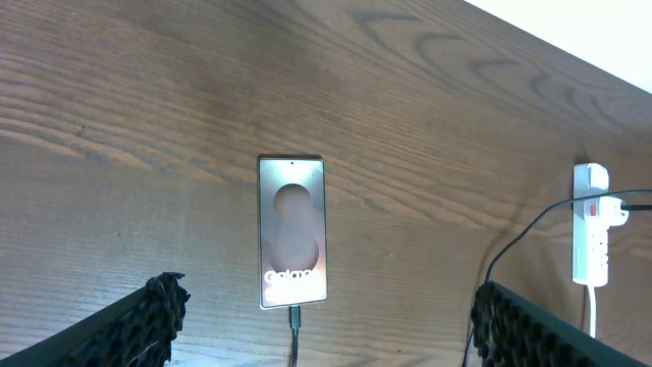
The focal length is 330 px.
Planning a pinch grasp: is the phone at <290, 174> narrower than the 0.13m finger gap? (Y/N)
Y
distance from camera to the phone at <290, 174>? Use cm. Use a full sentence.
The phone at <290, 174> lies at roughly 37cm from the camera.
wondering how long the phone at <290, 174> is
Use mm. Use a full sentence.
Along its longest axis, the phone at <290, 174> measures 165mm.
